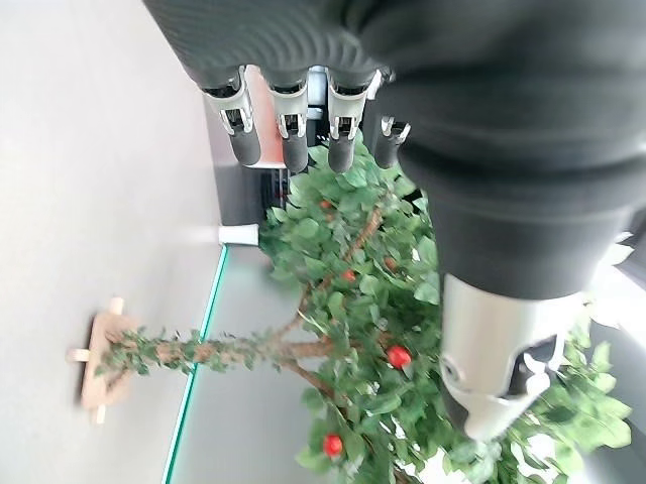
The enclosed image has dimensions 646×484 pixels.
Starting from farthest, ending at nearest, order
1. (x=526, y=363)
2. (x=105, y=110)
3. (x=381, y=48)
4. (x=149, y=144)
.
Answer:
(x=149, y=144)
(x=105, y=110)
(x=526, y=363)
(x=381, y=48)

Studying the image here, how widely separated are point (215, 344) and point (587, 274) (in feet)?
1.938

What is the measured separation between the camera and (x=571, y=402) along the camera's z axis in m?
0.426

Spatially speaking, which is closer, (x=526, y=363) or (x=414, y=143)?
(x=414, y=143)

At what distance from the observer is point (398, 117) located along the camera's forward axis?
78mm

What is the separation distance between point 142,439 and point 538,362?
84.7 centimetres

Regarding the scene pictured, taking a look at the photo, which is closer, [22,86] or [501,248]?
[501,248]

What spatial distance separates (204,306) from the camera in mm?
1207

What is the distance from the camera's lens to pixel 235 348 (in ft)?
1.905

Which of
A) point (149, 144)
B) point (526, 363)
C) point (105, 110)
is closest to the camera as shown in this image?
point (526, 363)

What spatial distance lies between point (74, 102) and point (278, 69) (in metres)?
0.583

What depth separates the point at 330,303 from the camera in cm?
61.5

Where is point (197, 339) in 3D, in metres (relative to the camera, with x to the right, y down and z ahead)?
(-0.253, 0.151, 0.603)

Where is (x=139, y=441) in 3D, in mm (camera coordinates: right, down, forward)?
(-418, 398, 697)

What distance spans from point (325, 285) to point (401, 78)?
60.8 cm

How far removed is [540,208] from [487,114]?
26mm

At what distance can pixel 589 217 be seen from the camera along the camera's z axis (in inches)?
3.37

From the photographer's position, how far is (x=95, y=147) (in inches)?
21.91

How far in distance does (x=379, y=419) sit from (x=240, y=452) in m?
0.509

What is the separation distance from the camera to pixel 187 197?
3.359 feet

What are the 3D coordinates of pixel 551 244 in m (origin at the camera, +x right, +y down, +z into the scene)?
(0.065, -0.005, 0.093)

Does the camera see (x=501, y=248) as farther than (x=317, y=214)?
No

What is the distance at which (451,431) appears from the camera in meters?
0.463
